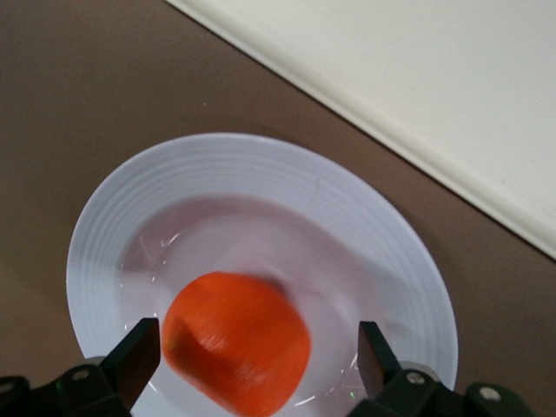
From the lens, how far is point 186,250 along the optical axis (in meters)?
0.199

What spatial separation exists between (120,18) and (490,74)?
190mm

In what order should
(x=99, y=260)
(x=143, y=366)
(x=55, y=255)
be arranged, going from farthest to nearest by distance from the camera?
(x=55, y=255), (x=99, y=260), (x=143, y=366)

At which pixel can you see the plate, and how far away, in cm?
(260, 164), 16.3 cm

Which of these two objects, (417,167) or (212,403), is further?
(212,403)

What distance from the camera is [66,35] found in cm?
19.5

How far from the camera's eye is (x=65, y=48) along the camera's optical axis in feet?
0.648

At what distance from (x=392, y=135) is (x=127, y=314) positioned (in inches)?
7.41

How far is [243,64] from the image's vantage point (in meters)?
0.173

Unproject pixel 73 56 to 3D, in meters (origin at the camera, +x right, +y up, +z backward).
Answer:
(-0.123, 0.093, -0.198)

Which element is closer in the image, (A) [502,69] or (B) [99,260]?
(A) [502,69]

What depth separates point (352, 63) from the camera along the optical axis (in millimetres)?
158

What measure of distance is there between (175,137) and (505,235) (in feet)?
0.593

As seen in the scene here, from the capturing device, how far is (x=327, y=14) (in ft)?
0.509

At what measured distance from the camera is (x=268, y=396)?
0.150 m

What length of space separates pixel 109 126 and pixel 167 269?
94 mm

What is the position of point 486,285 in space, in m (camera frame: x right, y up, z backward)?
(0.105, -0.037, -0.170)

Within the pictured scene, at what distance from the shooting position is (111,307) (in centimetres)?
20.9

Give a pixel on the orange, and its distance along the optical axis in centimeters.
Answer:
(235,351), 14.9 centimeters
